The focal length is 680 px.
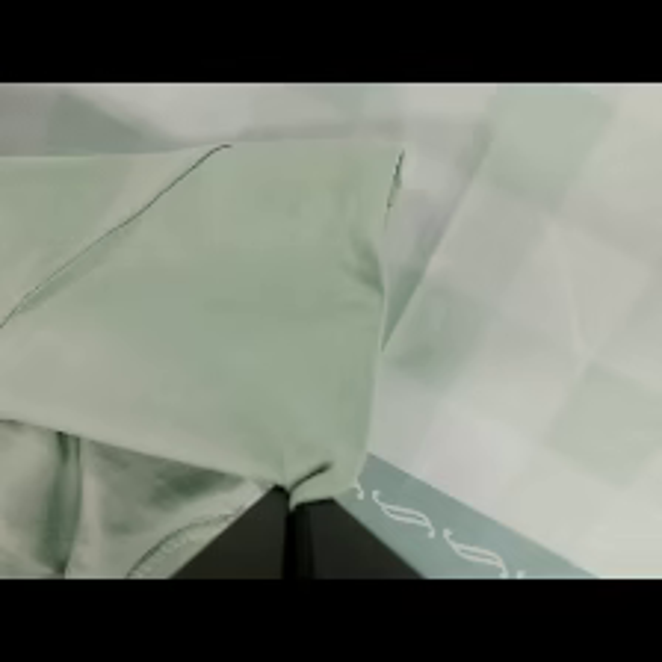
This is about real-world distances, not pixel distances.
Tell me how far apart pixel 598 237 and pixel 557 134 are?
0.131 ft

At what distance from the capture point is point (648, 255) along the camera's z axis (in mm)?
243

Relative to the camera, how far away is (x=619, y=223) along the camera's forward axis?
0.795 ft

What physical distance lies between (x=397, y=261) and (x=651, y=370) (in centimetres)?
10.4

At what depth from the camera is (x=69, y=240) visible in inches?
11.18

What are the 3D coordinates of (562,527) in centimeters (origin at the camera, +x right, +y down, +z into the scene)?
(11.7, 6.7, 28.7)

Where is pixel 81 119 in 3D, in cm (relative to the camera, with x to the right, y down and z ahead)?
(-8.9, -10.7, 29.3)

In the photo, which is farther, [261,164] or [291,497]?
[261,164]

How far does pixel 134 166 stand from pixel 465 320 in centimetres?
14.9

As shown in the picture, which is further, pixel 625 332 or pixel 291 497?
pixel 625 332

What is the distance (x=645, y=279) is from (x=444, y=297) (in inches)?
2.80

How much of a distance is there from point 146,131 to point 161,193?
0.102 ft

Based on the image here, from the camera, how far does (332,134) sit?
0.261 m

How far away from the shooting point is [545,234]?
0.824 feet

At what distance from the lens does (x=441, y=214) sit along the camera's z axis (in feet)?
0.852

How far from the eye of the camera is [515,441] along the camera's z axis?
0.281 m

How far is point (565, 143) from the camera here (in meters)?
0.238

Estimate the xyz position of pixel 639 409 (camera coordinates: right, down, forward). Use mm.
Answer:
(136, 16, 262)

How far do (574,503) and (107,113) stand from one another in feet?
0.839

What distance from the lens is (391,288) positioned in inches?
10.77

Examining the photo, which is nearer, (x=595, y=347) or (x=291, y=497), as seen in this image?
(x=291, y=497)
